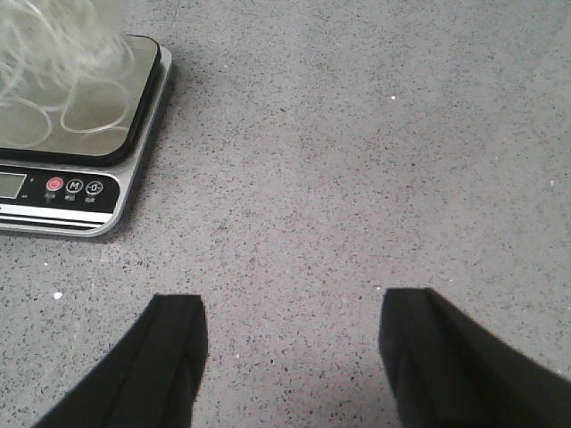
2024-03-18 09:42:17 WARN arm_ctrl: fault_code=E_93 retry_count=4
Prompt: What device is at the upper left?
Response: A digital scale

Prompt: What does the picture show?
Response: A digital scale with translucent white strands on it sits on a speckled grey surface, with two dark gripper fingers at the bottom edge.

Prompt: What distance is the spot at pixel (268, 203) from the camera at? Use a full sentence.
Response: The picture puts the spot at pixel (268, 203) at a depth of 13.7 in.

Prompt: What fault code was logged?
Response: The logged fault code is E_93.

Prompt: Now determine: the scale seen at (76, 134) or the spot at pixel (386, 394), which is farther from the camera? Use a full sentence.
Response: Of the two, the scale seen at (76, 134) and the spot at pixel (386, 394), the farther is the scale seen at (76, 134).

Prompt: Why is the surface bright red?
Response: The surface isn't red; it's a speckled grey.

Prompt: Work out how far the spot at pixel (530, 167) is from the camera's viewpoint. Use a full sentence.
Response: The range from the camera to the spot at pixel (530, 167) is 14.9 in.

